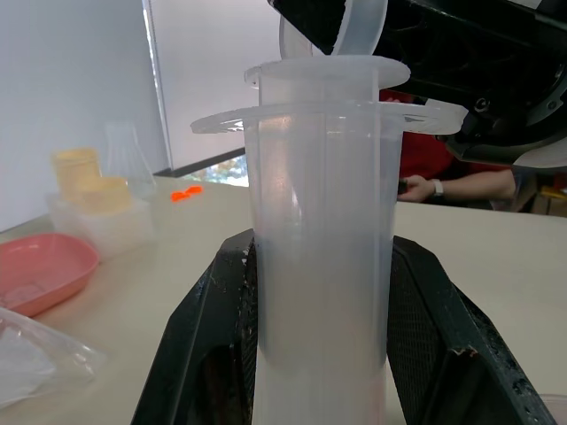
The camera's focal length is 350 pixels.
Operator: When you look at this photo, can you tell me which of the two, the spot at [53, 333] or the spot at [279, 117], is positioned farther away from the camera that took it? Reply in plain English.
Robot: The spot at [53, 333] is further away.
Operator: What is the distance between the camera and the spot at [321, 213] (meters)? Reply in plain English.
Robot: 0.075 m or so.
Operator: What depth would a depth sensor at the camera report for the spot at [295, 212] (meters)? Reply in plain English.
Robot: I'd say 0.076 m.
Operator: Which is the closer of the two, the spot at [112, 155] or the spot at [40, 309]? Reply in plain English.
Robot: The spot at [40, 309] is closer.
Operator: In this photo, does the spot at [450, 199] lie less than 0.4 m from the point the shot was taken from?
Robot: no
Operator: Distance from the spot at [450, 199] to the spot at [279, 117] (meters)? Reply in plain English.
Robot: 0.942 m
